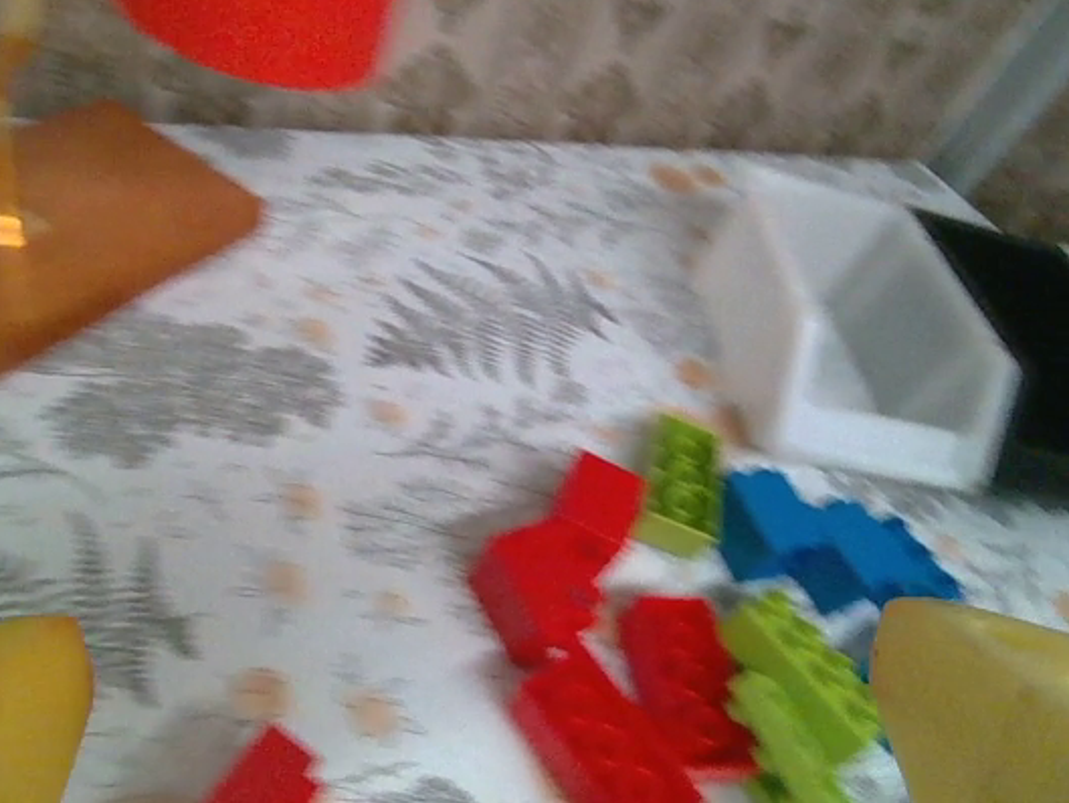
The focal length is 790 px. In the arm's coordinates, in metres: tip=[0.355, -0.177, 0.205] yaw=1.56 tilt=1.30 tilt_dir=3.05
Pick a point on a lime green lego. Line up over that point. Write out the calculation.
Lime green lego: at (768, 640)
Spot straight below the gripper: below the image
Offset right in the image ≈ 0.162 m
Offset up in the image ≈ 0.104 m
Image right, in the arm's axes = (cos(yaw), sin(yaw)) = (cos(1.56), sin(1.56)) = (0.011, 1.000)
Image up, in the arm's axes = (-sin(yaw), cos(yaw)) = (-1.000, 0.011)
Move = offset right × image right + offset up × image up = 0.162 × (0.011, 1.000) + 0.104 × (-1.000, 0.011) = (-0.102, 0.163) m
New position = tip + move = (0.355, -0.177) + (-0.102, 0.163) = (0.253, -0.014) m
Length of the move = √((-0.102)² + 0.163²) = 0.192 m
Lined up before moving (within 0.02 m)? 0.192 ≥ 0.02, so no
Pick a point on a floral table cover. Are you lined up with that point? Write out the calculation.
Floral table cover: at (257, 474)
Spot straight below the gripper: below the image
Offset right in the image ≈ -0.040 m
Offset up in the image ≈ 0.160 m
Image right, in the arm's axes = (cos(yaw), sin(yaw)) = (cos(1.56), sin(1.56)) = (0.011, 1.000)
Image up, in the arm's axes = (-sin(yaw), cos(yaw)) = (-1.000, 0.011)
Move = offset right × image right + offset up × image up = -0.040 × (0.011, 1.000) + 0.160 × (-1.000, 0.011) = (-0.160, -0.038) m
New position = tip + move = (0.355, -0.177) + (-0.160, -0.038) = (0.195, -0.215) m
Length of the move = √((-0.160)² + (-0.038)²) = 0.164 m
Lined up (within 0.02 m)? 0.164 ≥ 0.02, so no
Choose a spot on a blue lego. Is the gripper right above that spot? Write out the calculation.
Blue lego: at (768, 524)
Spot straight below the gripper: below the image
Offset right in the image ≈ 0.173 m
Offset up in the image ≈ 0.154 m
Image right, in the arm's axes = (cos(yaw), sin(yaw)) = (cos(1.56), sin(1.56)) = (0.011, 1.000)
Image up, in the arm's axes = (-sin(yaw), cos(yaw)) = (-1.000, 0.011)
Move = offset right × image right + offset up × image up = 0.173 × (0.011, 1.000) + 0.154 × (-1.000, 0.011) = (-0.152, 0.175) m
New position = tip + move = (0.355, -0.177) + (-0.152, 0.175) = (0.203, -0.002) m
Length of the move = √((-0.152)² + 0.175²) = 0.232 m
Lined up (within 0.02 m)? 0.232 ≥ 0.02, so no
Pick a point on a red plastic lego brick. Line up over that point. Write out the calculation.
Red plastic lego brick: at (611, 761)
Spot straight below the gripper: below the image
Offset right in the image ≈ 0.092 m
Offset up in the image ≈ 0.055 m
Image right, in the arm's axes = (cos(yaw), sin(yaw)) = (cos(1.56), sin(1.56)) = (0.011, 1.000)
Image up, in the arm's axes = (-sin(yaw), cos(yaw)) = (-1.000, 0.011)
Move = offset right × image right + offset up × image up = 0.092 × (0.011, 1.000) + 0.055 × (-1.000, 0.011) = (-0.054, 0.093) m
New position = tip + move = (0.355, -0.177) + (-0.054, 0.093) = (0.301, -0.084) m
Length of the move = √((-0.054)² + 0.093²) = 0.108 m
Lined up before moving (within 0.02 m)? 0.108 ≥ 0.02, so no
